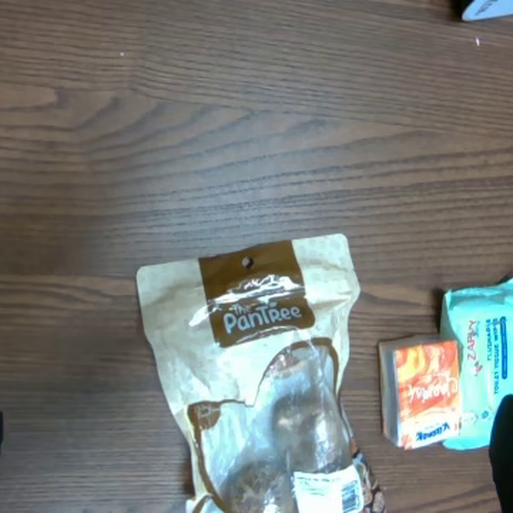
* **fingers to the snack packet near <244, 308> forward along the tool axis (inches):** 7.6
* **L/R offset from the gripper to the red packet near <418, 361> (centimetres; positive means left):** -13.0
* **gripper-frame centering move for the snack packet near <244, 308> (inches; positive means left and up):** (-0.2, -3.7)
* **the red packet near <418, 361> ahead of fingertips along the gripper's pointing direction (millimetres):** 196
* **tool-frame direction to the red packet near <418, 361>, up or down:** down
